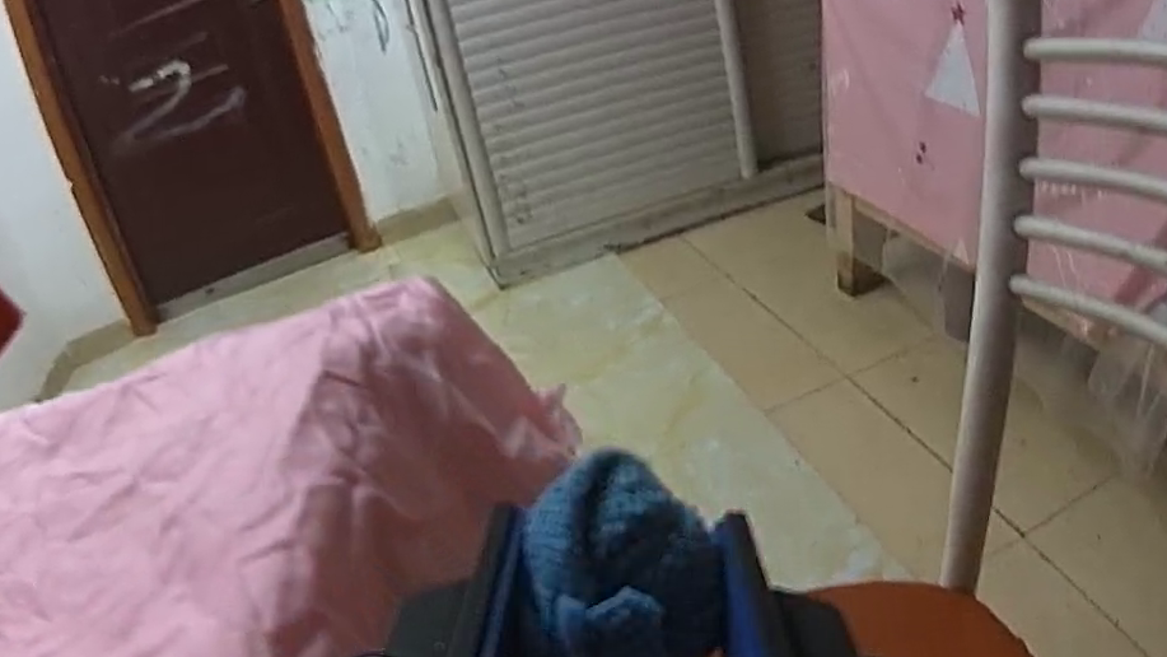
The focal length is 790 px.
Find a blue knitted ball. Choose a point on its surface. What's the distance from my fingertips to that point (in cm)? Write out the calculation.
Where the fingertips would meet: pixel (622, 566), depth ≈ 12.9 cm
Blue knitted ball: pixel (620, 562), depth ≈ 10.0 cm
Forward = object depth - fingertip depth = 10.0 - 12.9 = -2.9 cm
Right of the fingertips ≈ -0.1 cm
Down from the fingertips ≈ -0.9 cm
Straight-line distance = √(forward² + right² + down²) = √((-2.9)² + (-0.1)² + (-0.9)²) = 3.0 cm
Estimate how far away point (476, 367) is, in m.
0.385
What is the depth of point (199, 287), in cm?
234.2
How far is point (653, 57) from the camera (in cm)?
187.3
